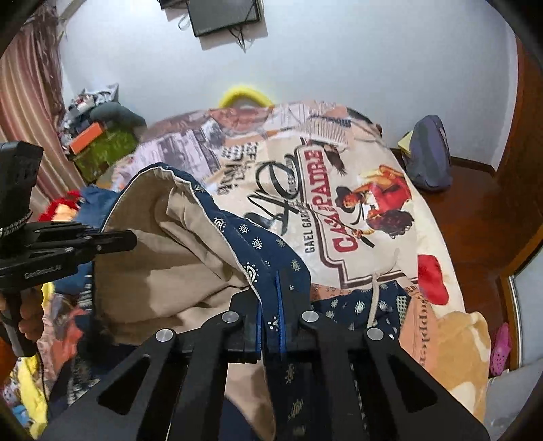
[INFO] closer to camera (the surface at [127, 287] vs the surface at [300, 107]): The surface at [127, 287].
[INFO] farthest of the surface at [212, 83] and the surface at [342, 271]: The surface at [212, 83].
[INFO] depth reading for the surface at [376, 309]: 16 cm.
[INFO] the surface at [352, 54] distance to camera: 81 cm.
